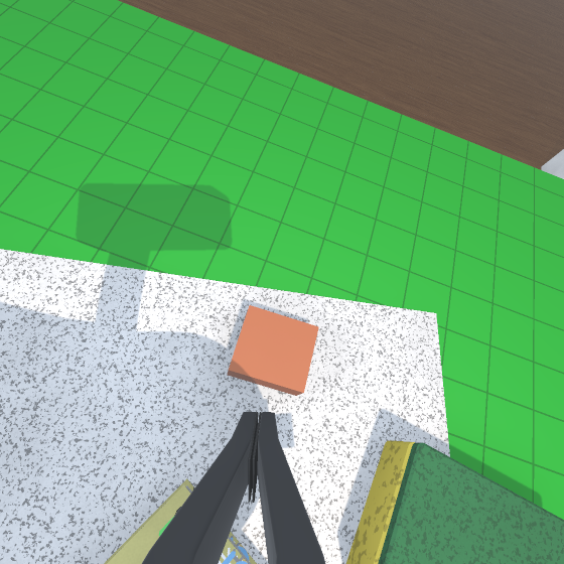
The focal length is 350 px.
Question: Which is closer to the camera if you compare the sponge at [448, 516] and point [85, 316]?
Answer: It's the sponge at [448, 516].

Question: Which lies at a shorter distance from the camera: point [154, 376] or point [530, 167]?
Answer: The closer one is point [154, 376].

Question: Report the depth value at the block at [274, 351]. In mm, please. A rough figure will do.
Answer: Depth: 160 millimetres.

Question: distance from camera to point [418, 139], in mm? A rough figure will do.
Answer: Depth: 258 millimetres.

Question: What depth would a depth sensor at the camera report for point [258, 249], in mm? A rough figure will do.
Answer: About 199 millimetres.

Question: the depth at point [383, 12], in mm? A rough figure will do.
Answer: Approximately 1476 millimetres.

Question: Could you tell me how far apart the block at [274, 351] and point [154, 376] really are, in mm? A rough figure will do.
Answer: Somewhere around 57 millimetres.

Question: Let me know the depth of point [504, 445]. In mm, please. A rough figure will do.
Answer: I'd estimate 181 millimetres.

